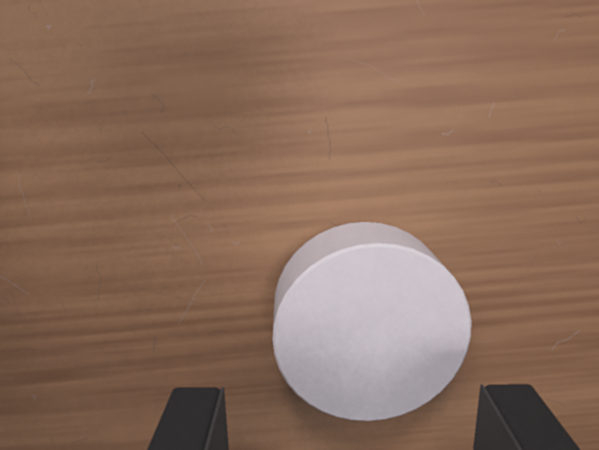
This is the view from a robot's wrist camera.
Which is nearer to us in this shot, pixel column 458, row 435 or the cylinder @ column 369, row 322?
cylinder @ column 369, row 322
In this picture, how far from the camera is pixel column 341, row 163 in millimeters? Leave out the unit.
137
distance the cylinder @ column 369, row 322 and pixel column 487, row 284
In millimeters, please. Leave out the unit.
48
At what distance from the camera does pixel column 402, row 398 appear in millimeters? Leave out the unit.
136
Camera distance of pixel column 487, row 284 in millimeters? Leave out the unit.
150
Depth check: which is nearer the camera, pixel column 58, row 57 or pixel column 14, row 410?
pixel column 58, row 57
the depth at pixel column 367, row 389 in millimeters? Leave out the unit.
135
